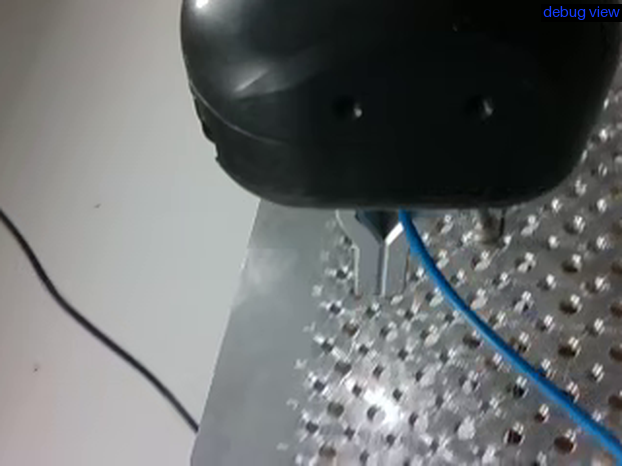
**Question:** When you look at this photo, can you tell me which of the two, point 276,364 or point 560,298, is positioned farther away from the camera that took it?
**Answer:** Point 276,364

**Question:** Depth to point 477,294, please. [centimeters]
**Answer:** Roughly 27.8 cm

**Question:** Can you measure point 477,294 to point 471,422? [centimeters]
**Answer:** Roughly 5.9 cm

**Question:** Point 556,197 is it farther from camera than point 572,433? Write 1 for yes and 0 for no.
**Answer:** 1

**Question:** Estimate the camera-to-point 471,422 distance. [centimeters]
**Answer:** Roughly 25.3 cm

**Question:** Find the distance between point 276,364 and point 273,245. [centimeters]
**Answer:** Roughly 6.9 cm

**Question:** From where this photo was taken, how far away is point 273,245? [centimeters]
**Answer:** Roughly 33.7 cm

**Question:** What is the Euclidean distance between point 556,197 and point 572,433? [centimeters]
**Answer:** Roughly 11.1 cm

